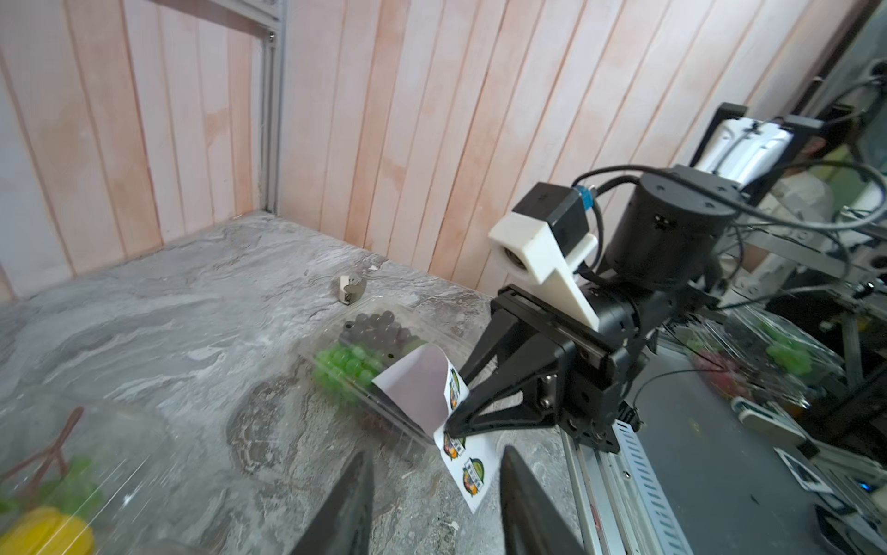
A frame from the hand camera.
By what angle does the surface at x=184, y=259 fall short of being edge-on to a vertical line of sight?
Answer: 90 degrees
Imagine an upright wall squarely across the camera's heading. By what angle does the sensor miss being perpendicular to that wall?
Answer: 64 degrees
